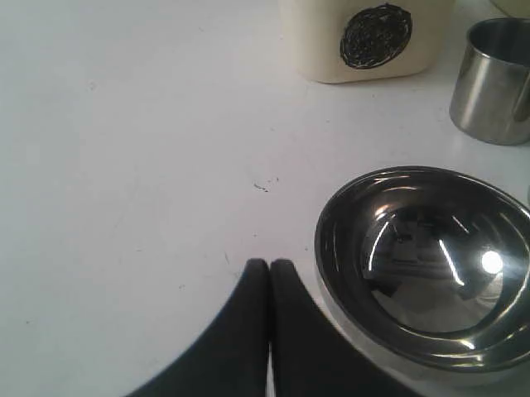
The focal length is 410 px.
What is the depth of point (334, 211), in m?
0.241
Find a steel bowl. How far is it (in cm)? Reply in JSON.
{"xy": [426, 265], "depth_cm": 24.3}
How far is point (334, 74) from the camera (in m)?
0.409
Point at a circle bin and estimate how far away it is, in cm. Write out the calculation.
Location: (368, 37)
Opposite edges: (287, 41), (441, 41)
Span in the image = 441 − 287 = 154 px
Physical span ≈ 15.1 cm
Distance from the camera = focal length × physical span ÷ span in the image = 410 × 15.1 ÷ 154 = 40.2 cm
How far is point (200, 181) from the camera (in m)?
0.331
